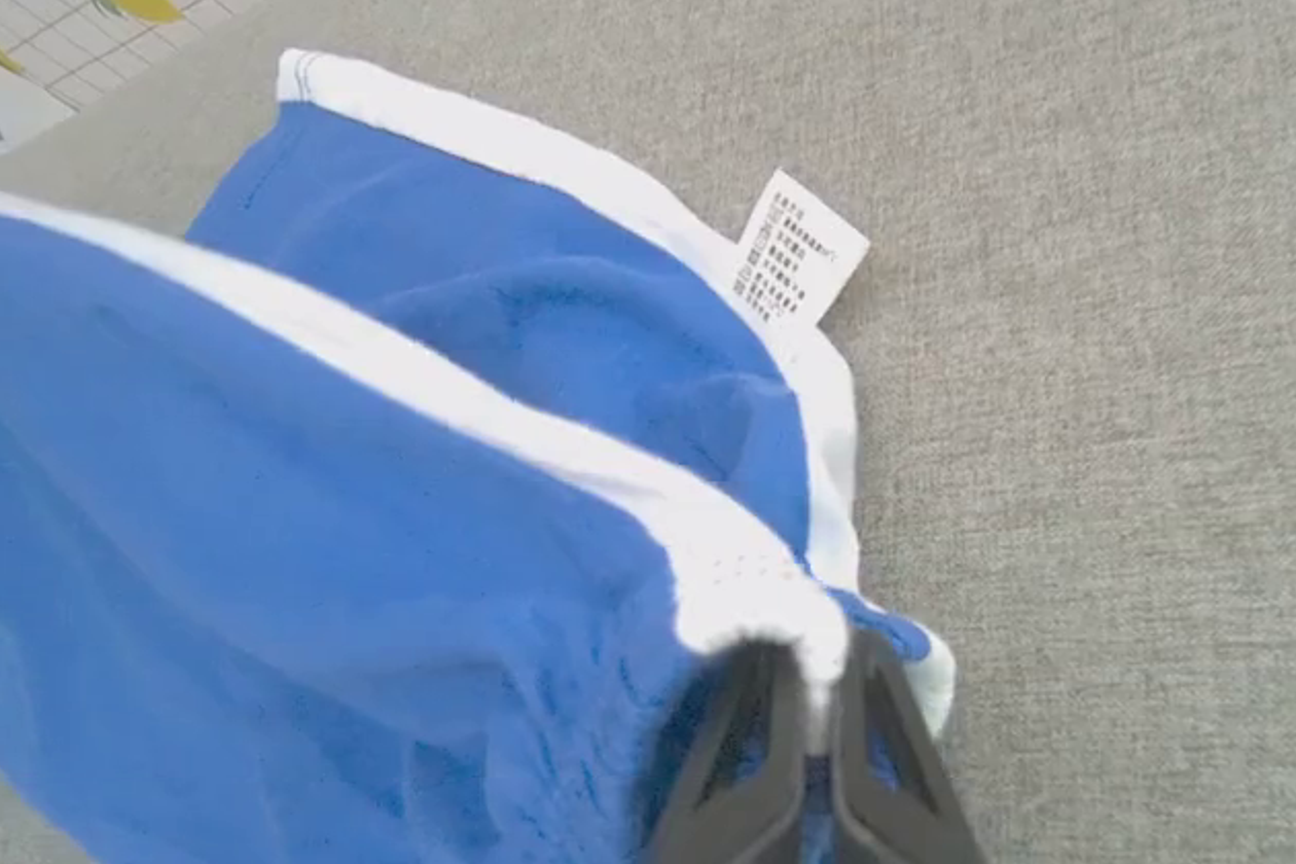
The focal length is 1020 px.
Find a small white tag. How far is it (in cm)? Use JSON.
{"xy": [801, 241], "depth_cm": 19.5}
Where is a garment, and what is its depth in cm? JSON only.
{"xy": [379, 474], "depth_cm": 15.5}
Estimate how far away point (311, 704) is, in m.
0.17
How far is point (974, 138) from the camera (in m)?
0.20
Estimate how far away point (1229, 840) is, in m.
0.14
